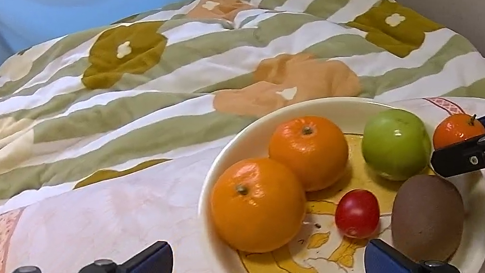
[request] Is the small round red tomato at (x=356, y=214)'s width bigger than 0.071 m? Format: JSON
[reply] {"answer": false}
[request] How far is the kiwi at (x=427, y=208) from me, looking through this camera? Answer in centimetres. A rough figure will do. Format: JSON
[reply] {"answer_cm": 20}
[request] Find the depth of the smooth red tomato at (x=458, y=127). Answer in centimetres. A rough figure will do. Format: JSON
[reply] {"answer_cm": 20}
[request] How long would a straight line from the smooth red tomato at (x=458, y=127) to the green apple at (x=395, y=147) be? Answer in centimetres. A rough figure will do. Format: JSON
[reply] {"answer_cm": 5}
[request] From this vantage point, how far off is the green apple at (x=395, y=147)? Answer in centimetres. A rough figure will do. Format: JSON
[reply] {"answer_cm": 24}
